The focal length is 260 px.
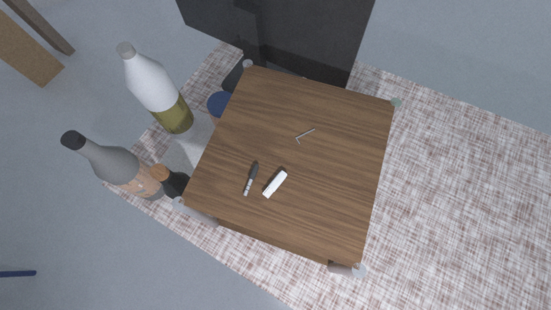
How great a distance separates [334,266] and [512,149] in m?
0.612

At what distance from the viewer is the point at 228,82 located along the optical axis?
82.3cm

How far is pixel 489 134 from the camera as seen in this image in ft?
2.408

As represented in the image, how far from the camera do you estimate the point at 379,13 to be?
2034 millimetres

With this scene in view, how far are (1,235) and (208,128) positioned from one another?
5.299 ft

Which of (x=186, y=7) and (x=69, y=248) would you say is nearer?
(x=186, y=7)

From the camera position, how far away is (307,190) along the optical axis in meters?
0.434

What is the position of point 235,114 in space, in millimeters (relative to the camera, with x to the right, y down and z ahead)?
(-75, -76, 495)

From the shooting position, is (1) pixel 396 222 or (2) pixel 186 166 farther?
(2) pixel 186 166

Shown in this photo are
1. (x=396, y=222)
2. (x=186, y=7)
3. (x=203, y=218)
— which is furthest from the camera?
(x=186, y=7)

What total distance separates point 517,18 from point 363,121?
242.0 centimetres

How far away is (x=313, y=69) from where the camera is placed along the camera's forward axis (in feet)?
2.111

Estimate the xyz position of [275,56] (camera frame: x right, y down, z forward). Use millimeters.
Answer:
(1, -256, 677)

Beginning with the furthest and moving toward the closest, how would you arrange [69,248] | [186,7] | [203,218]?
1. [69,248]
2. [186,7]
3. [203,218]

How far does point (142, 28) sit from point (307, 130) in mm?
2152

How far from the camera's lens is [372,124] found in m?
0.477

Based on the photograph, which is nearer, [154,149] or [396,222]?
[396,222]

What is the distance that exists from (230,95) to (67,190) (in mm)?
1498

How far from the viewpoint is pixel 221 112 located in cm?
63.9

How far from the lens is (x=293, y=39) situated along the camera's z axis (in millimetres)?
594

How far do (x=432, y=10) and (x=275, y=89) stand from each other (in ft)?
7.149

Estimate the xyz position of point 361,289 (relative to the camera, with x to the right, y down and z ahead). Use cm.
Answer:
(19.6, 30.7, 59.8)

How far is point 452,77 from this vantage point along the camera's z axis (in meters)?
1.779
